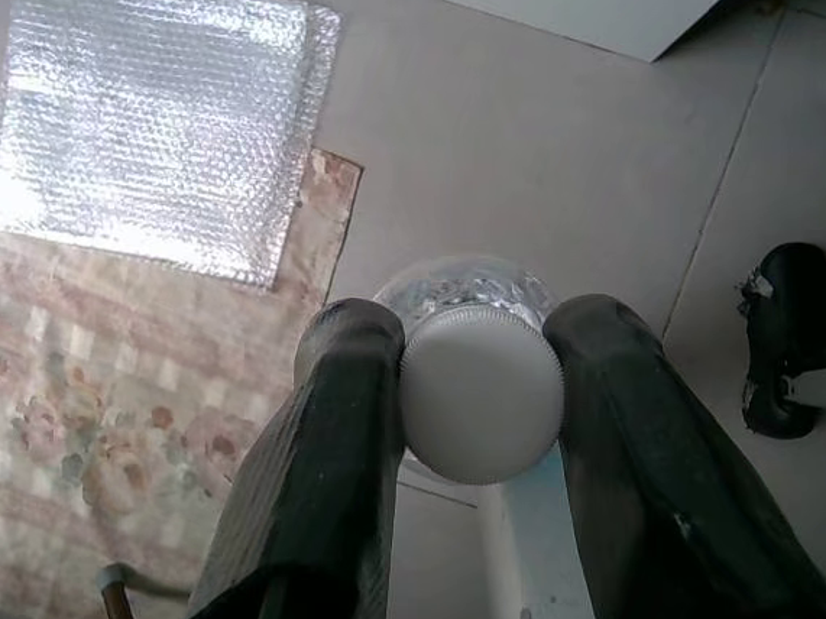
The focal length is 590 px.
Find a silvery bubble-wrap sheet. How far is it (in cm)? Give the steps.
Pixel: (158, 116)
Edges: (1, 83), (308, 150)
Span in the image = sqrt((308 - 1)^2 + (150 - 83)^2) = 314 px
Actual span: about 31.9 cm
Depth = focal length * actual span / span in the image = 590 * 31.9 / 314 = 59.9 cm
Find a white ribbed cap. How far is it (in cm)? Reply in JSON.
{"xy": [482, 396], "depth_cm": 8.7}
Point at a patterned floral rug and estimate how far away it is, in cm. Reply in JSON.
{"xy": [100, 449], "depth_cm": 67.7}
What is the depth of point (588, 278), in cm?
61.8
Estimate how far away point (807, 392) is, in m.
0.556
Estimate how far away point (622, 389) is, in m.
0.070
